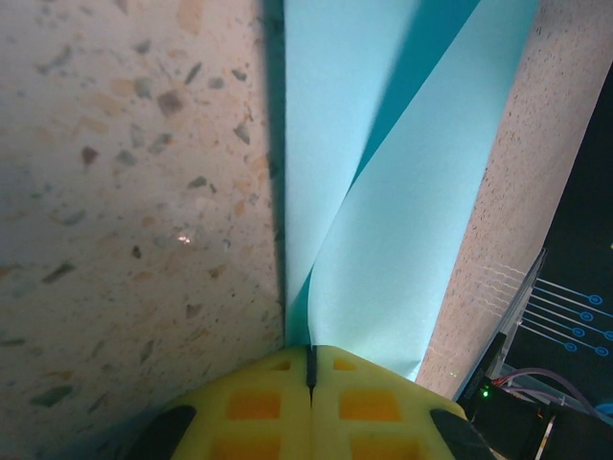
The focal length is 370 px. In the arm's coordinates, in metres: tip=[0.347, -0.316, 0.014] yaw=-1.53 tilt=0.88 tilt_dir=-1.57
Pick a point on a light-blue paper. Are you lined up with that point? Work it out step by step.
Light-blue paper: at (398, 83)
Where the gripper would land if lowered vertically: (300, 359)
Offset right in the picture ≈ 0.031 m
Offset up in the picture ≈ 0.063 m
Picture right, in the arm's axes = (cos(yaw), sin(yaw)) = (cos(-1.53), sin(-1.53)) = (0.041, -0.999)
Picture up, in the arm's axes = (-sin(yaw), cos(yaw)) = (0.999, 0.041)
Move = offset right × picture right + offset up × picture up = 0.031 × (0.041, -0.999) + 0.063 × (0.999, 0.041) = (0.064, -0.028) m
Target = tip + move = (0.347, -0.316) + (0.064, -0.028) = (0.411, -0.344) m
Distance to move = √(0.064² + (-0.028)²) = 0.070 m
Lined up (within 0.02 m)? 0.070 ≥ 0.02, so no
